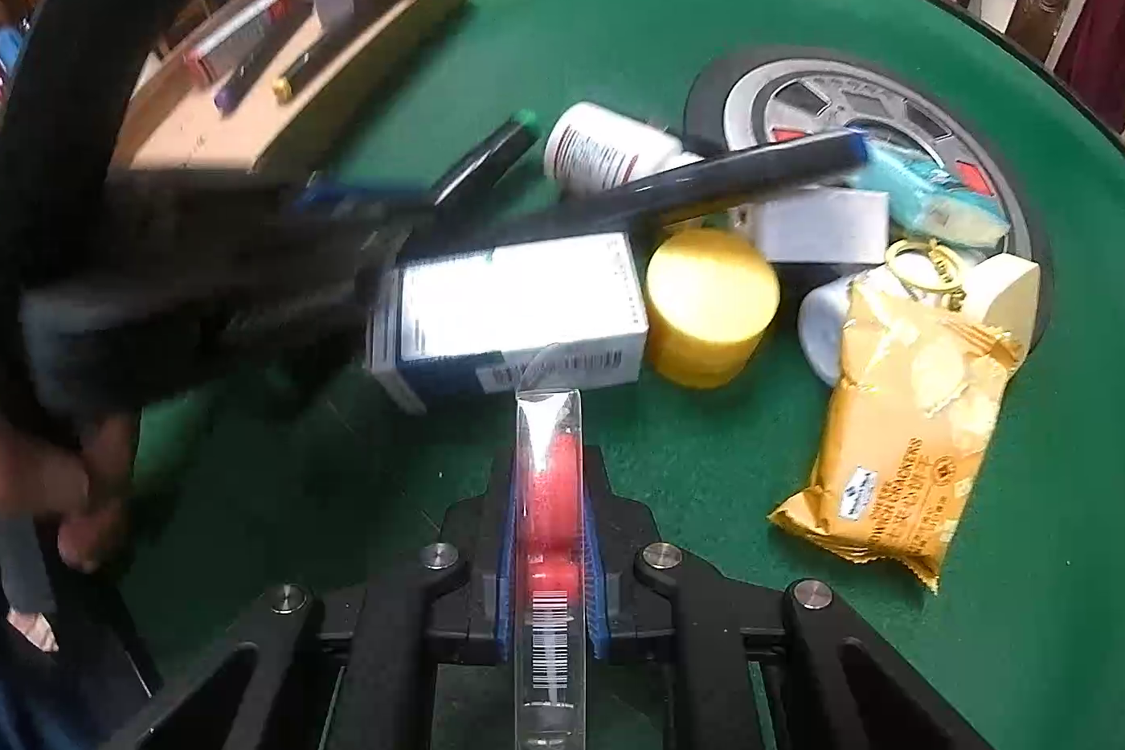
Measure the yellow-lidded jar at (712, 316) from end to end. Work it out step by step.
True span ≈ 4.9 cm
Edge pixels: (712, 228), (712, 387)
Span in pixels = 387 − 228 = 159 px
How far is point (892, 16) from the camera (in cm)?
28.8
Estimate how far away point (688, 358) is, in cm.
13.9
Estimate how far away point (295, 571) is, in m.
0.13
